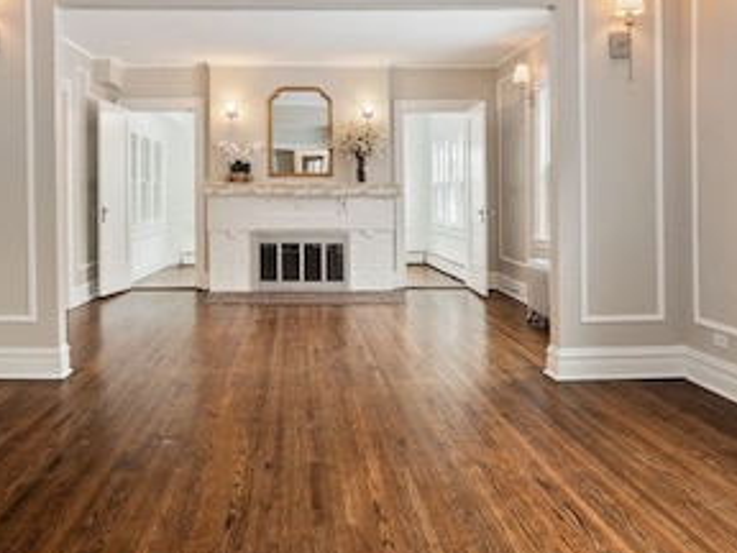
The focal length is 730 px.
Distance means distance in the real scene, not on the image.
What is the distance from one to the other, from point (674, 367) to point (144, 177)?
7.00 meters

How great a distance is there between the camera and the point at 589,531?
256cm

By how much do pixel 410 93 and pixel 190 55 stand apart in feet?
8.15

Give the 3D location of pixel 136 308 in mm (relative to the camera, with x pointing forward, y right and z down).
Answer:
(7175, -2268, 284)

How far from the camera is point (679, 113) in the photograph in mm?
4384

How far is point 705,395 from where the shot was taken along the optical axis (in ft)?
13.8

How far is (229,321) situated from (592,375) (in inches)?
129

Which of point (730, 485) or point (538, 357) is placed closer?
point (730, 485)

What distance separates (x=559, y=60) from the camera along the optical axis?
4.38 meters

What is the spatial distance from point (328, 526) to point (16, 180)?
3003 mm

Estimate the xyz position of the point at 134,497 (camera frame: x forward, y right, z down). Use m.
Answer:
(2.80, -0.87, 0.80)

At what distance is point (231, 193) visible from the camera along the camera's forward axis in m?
7.85

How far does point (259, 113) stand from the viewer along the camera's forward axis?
26.6ft

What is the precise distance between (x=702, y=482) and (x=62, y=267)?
142 inches

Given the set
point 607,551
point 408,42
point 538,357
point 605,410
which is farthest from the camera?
point 408,42

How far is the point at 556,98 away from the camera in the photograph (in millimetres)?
4433

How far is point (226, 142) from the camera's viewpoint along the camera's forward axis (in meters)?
8.06

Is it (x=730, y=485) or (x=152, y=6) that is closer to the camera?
(x=730, y=485)

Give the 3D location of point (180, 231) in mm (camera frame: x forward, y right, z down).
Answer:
(11173, -2900, -725)

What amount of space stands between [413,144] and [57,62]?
7.52 m

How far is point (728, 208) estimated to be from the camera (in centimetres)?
404

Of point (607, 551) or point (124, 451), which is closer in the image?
point (607, 551)

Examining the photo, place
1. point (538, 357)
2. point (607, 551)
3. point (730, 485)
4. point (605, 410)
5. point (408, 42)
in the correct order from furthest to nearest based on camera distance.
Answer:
1. point (408, 42)
2. point (538, 357)
3. point (605, 410)
4. point (730, 485)
5. point (607, 551)
